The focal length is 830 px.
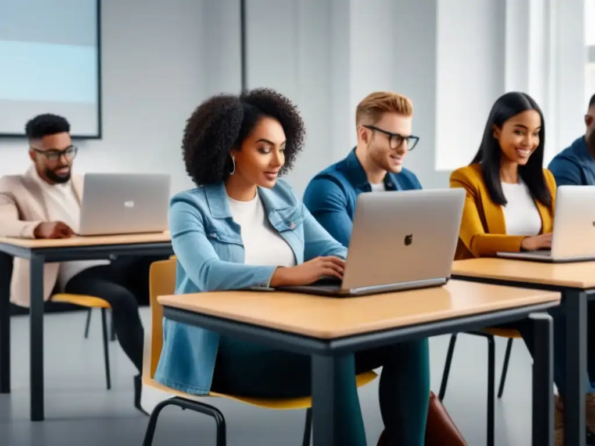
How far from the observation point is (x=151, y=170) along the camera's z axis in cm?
572

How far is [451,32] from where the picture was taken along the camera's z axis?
488 centimetres

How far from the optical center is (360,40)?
5230 millimetres

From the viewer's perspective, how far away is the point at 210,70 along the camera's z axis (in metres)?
5.87

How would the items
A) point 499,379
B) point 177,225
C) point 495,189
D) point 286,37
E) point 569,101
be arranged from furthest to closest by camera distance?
point 286,37 > point 569,101 > point 499,379 > point 495,189 > point 177,225

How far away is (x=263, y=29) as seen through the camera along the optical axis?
5570 mm

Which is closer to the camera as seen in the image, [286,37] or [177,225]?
[177,225]

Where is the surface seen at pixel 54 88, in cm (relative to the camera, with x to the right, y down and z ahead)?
(-158, -87, 536)

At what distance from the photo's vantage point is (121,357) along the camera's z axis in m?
4.09

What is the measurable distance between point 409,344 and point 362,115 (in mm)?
1206

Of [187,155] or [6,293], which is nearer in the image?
[187,155]

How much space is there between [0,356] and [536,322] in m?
2.41

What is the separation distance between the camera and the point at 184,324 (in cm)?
188

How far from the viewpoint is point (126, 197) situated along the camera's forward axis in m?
3.29

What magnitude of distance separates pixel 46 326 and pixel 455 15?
3.05 metres

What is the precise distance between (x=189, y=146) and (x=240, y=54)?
358 cm

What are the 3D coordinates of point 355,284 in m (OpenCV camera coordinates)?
(0.12, 0.13, 1.73)

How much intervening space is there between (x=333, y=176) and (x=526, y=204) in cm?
74

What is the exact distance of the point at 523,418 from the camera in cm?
298

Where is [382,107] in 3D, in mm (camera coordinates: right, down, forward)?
(287, -391, 2789)

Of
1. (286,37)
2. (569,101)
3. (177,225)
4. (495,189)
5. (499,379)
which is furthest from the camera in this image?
(286,37)

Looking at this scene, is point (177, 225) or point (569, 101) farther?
point (569, 101)

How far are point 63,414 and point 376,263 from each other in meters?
1.82
